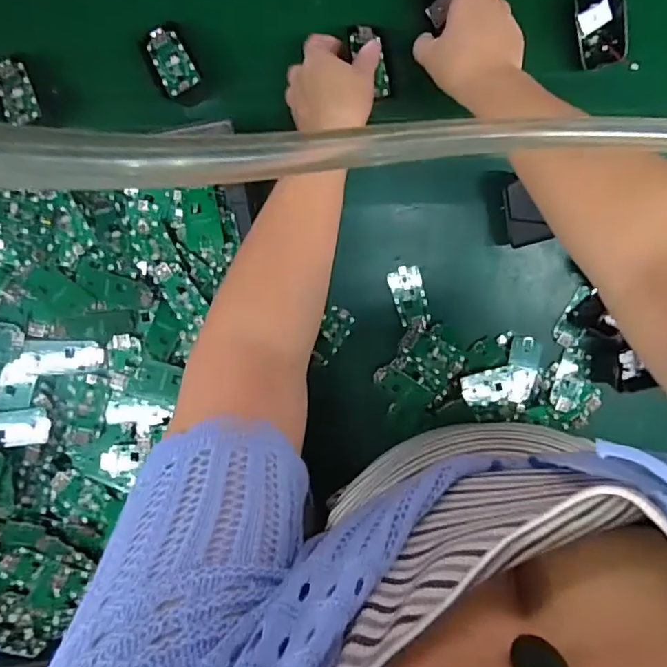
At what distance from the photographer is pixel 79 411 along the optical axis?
19.82 inches

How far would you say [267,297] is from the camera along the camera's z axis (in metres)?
0.340

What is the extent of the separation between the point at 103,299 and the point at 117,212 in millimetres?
78

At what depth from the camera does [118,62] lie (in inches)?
27.40

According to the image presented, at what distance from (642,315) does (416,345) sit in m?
0.271

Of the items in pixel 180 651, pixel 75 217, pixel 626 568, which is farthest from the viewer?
pixel 75 217

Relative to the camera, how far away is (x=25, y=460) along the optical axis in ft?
1.618

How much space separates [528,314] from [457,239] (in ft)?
0.347

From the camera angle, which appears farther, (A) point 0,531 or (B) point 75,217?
(A) point 0,531

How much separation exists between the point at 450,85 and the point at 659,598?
36.3cm

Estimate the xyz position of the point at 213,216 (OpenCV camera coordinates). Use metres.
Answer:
(-0.108, -0.106, 0.479)

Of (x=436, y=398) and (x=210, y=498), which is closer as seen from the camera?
(x=210, y=498)

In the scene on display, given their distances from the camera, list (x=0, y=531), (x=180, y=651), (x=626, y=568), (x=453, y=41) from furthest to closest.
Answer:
(x=0, y=531) > (x=453, y=41) > (x=626, y=568) > (x=180, y=651)

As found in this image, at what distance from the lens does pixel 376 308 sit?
1.753 feet

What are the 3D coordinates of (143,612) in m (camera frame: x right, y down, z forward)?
(-0.069, 0.101, 0.202)

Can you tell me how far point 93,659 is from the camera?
0.192 meters

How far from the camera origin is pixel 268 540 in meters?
0.238

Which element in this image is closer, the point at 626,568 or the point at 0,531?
the point at 626,568

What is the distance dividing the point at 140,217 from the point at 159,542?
331 millimetres

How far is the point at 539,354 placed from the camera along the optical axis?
0.542 meters

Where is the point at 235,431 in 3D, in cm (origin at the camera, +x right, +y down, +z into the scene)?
(-4.9, 4.8, 26.8)

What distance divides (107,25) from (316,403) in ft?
1.799

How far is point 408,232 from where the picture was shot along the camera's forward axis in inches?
20.48
